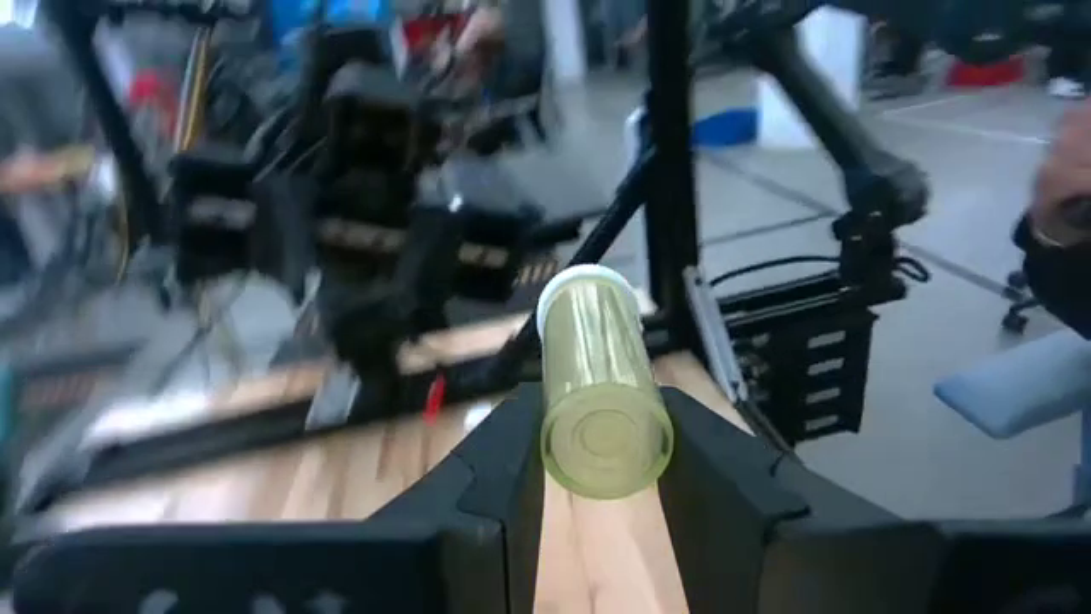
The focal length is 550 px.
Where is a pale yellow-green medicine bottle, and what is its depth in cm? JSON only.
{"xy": [607, 434], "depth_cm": 9.1}
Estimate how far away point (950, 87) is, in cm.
483.6
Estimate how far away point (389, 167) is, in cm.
31.3
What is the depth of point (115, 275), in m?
3.767
